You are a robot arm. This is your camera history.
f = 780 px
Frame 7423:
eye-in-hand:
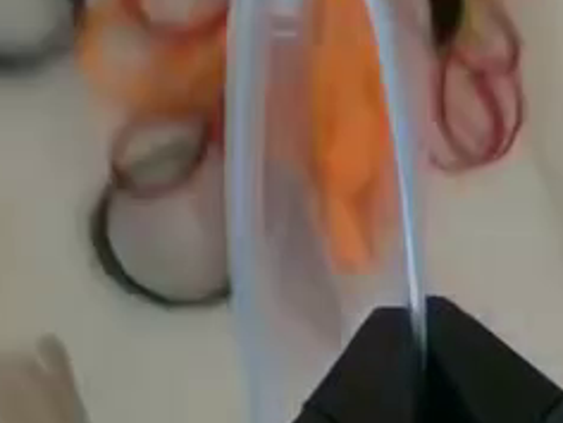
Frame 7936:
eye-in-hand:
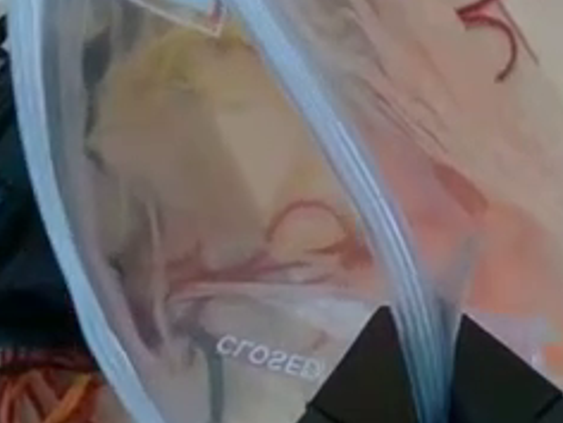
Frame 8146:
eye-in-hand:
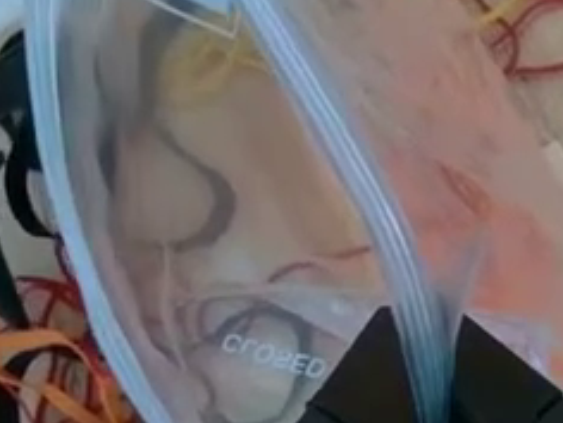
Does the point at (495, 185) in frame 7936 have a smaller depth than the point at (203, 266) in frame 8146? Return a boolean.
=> True
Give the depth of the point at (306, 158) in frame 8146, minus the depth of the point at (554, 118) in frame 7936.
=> 4.3 cm
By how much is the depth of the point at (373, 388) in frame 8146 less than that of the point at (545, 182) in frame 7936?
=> 20.5 cm
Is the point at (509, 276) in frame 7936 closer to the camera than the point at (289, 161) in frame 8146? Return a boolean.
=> True
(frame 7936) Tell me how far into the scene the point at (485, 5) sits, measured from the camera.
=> Roughly 30.1 cm
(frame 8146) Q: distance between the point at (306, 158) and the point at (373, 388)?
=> Roughly 25.4 cm
